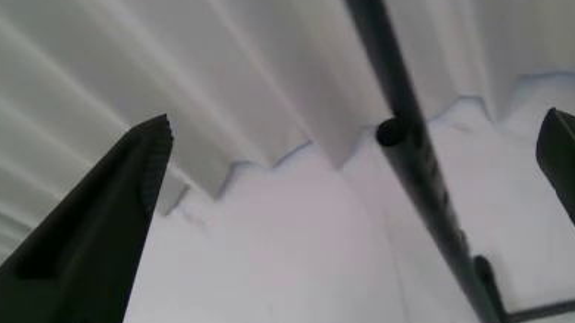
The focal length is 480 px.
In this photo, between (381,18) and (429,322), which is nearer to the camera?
(381,18)

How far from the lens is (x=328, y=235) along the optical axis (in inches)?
47.69

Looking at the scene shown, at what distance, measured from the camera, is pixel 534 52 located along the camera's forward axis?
1.09 metres

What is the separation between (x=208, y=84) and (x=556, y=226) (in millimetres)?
822

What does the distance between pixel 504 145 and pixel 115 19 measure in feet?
3.00

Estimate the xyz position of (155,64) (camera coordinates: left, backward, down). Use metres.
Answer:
(0.293, -1.085, -0.218)

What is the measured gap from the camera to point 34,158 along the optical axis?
49.34 inches

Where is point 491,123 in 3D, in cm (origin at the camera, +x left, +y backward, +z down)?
(-51.2, -116.7, -9.5)

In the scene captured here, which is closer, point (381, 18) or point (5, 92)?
point (381, 18)

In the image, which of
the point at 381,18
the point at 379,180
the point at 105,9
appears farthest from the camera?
the point at 379,180

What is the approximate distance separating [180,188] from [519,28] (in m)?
1.01

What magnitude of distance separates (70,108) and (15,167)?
0.27 metres

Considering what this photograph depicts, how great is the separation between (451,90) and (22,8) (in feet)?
3.17

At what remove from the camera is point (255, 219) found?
52.81 inches

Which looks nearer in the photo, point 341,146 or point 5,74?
point 5,74

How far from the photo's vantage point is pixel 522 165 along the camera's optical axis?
3.506 feet

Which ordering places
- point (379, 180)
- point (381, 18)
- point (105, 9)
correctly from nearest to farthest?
1. point (381, 18)
2. point (105, 9)
3. point (379, 180)

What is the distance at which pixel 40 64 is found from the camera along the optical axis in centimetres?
103.8

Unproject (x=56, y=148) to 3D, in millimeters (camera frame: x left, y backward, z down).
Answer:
(576, -1237, -34)

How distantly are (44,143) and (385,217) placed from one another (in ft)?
2.82

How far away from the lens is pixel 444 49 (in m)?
1.09

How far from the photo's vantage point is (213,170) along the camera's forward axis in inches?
54.33

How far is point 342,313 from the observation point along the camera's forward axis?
1.08 metres
